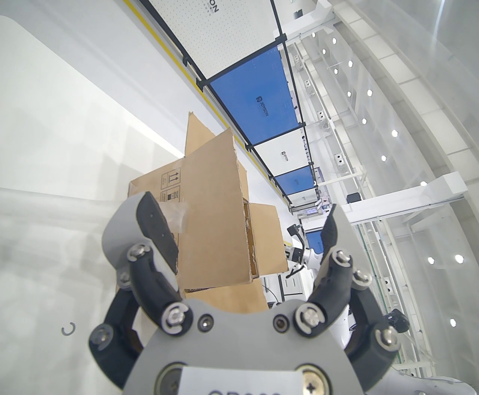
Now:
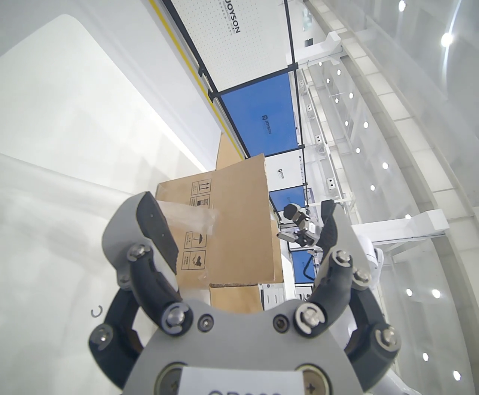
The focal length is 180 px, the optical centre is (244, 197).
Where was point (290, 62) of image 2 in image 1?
[277, 34]
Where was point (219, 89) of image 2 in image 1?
[207, 77]
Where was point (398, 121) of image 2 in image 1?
[403, 84]
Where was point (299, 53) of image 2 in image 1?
[290, 27]
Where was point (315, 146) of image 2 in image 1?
[319, 123]
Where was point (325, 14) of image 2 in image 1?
out of view
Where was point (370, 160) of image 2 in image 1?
[378, 129]
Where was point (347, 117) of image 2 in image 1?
[348, 88]
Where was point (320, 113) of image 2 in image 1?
[320, 87]
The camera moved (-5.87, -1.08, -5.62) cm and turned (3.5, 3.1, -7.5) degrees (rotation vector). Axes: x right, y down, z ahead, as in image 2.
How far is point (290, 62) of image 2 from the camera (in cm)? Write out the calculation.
Same point in image 1: (277, 34)
Lens distortion: too large to triangulate
Estimated depth ≈ 202.3 cm
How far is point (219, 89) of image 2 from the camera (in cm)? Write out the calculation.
Same point in image 1: (207, 77)
Lens distortion: small
Without the rotation = (207, 77) rotated by (-3.5, -3.1, 7.5) degrees = (213, 87)
Shift in x = 213 − 219 = -6 px, too small to triangulate
Estimated depth ≈ 232.2 cm
